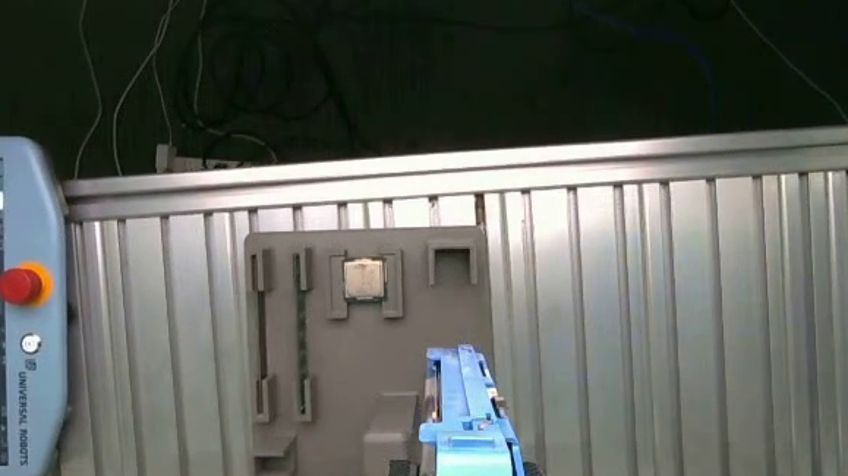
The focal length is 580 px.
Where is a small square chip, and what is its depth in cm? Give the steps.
Location: (366, 279)
Edges: (363, 258), (363, 300)
Size in the image = 300 - 258 = 42 px
Real size ≈ 3.6 cm
Depth = focal length * real size / size in the image = 580 * 3.6 / 42 = 49.7 cm
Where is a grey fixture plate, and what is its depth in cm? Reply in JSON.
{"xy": [366, 387], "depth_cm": 50.3}
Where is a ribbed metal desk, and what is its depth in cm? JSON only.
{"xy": [694, 341], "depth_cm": 50.2}
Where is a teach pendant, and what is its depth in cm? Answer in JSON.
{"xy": [5, 330], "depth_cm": 48.3}
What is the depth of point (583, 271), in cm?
50.3
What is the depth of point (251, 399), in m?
0.487
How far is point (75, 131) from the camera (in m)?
1.373
